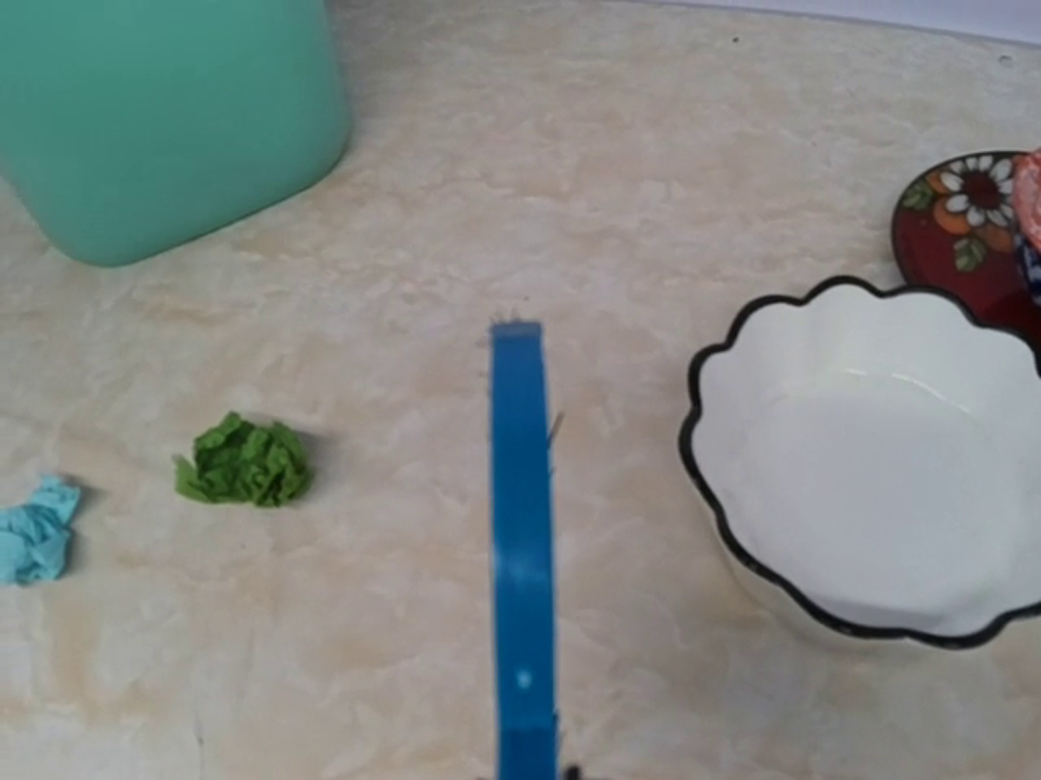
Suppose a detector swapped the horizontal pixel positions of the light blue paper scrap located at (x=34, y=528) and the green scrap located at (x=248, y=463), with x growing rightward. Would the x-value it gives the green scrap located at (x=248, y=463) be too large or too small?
too small

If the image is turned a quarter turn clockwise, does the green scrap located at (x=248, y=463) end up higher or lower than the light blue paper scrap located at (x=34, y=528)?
lower

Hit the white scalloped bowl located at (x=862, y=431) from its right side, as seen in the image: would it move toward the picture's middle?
yes

